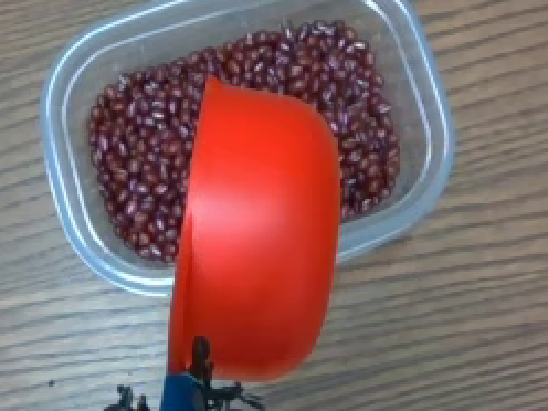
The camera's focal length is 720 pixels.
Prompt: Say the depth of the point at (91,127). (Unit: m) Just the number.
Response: 0.312

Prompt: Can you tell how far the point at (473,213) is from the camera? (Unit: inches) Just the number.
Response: 14.1

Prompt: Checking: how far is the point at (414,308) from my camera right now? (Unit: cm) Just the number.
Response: 35.1

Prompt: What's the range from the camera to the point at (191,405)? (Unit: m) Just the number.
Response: 0.081

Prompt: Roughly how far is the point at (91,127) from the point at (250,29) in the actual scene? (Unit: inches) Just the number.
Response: 3.2

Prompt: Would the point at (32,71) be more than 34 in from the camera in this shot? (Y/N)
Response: N

